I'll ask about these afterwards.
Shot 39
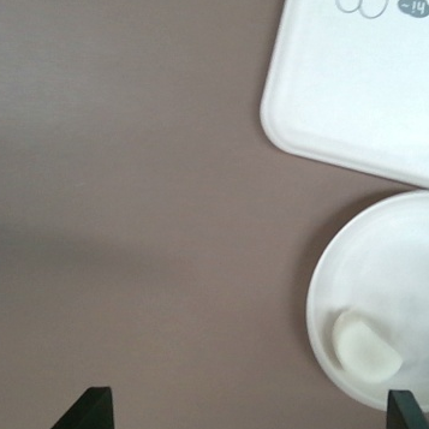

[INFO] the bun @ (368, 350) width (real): 1.8 inches.
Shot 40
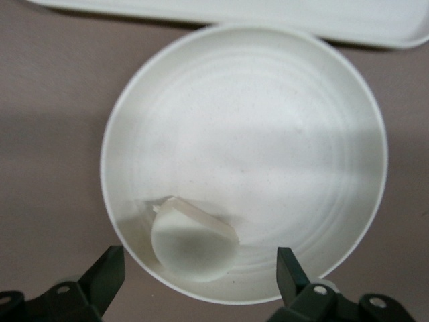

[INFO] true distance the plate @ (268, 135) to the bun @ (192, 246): 3.9 inches.
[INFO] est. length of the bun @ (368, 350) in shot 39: 2.9 inches.
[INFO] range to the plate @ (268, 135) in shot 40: 7.7 inches.
